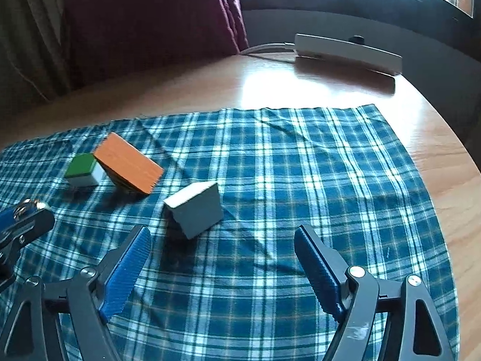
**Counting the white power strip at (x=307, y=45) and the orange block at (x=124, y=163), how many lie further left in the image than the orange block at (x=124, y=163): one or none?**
none

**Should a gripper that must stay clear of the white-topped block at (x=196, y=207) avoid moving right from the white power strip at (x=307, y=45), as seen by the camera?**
no

